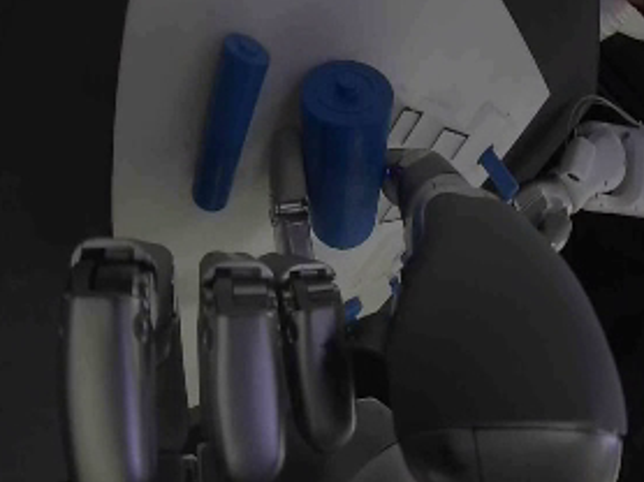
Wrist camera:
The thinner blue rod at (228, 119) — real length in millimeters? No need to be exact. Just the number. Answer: 51
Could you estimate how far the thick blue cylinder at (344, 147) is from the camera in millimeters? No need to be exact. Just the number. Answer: 103
